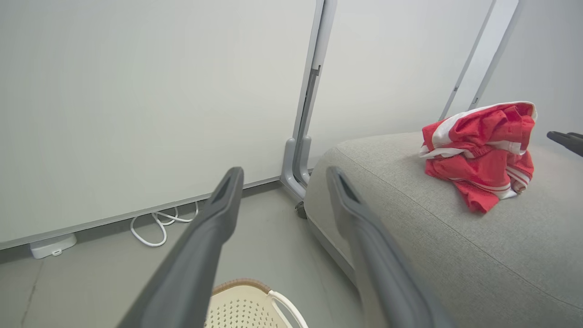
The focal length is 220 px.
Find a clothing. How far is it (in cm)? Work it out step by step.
Position in the image: (483, 155)
Opposite edges: (471, 110), (497, 202)
Span in the image = √((497 − 471)² + (202 − 110)²) = 96 px
Physical span ≈ 16.8 cm
Distance from the camera = focal length × physical span / span in the image = 220 × 16.8 / 96 = 38.5 cm
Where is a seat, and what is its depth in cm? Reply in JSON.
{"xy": [432, 237], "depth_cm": 36.6}
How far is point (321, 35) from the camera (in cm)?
69.3
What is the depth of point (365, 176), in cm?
49.0
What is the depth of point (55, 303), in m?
0.442
